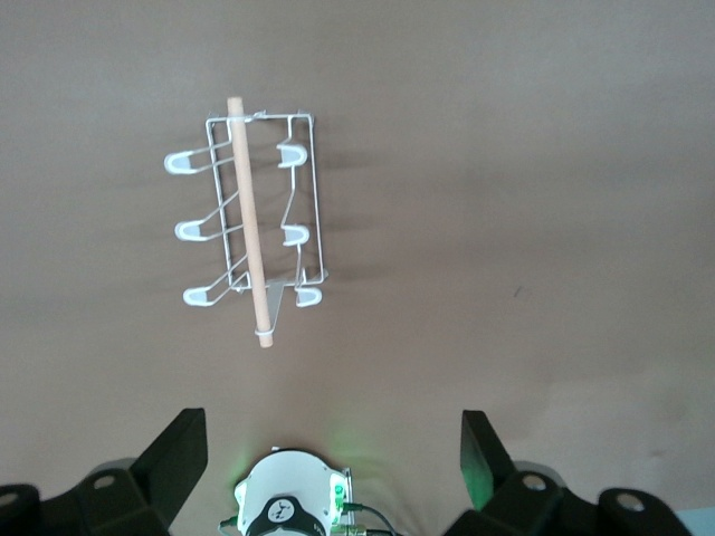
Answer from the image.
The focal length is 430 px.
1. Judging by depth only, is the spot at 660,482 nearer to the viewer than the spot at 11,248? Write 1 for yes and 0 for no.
0
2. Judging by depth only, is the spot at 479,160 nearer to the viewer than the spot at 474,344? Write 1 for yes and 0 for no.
1
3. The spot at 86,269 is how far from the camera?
60 centimetres
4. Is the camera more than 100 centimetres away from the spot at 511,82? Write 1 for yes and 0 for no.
0
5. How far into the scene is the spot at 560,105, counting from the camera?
58 centimetres
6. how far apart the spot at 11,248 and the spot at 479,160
65 centimetres
